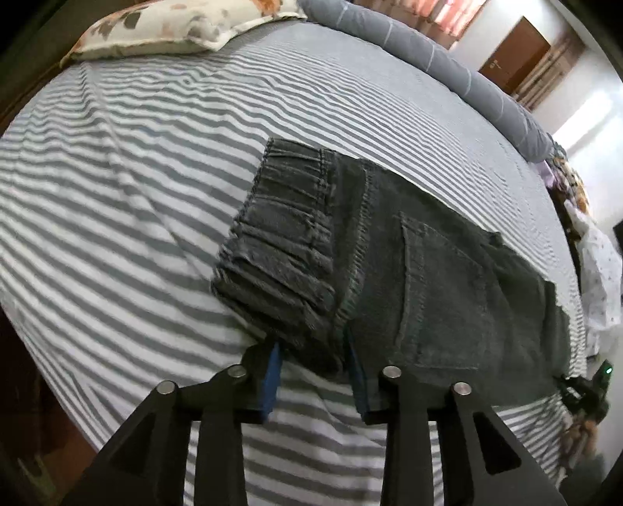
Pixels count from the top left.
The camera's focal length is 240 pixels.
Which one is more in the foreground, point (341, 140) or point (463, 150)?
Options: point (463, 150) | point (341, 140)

point (341, 140)

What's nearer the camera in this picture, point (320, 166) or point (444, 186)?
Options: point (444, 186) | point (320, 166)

point (320, 166)

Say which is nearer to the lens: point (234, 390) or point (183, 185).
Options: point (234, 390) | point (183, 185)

point (234, 390)

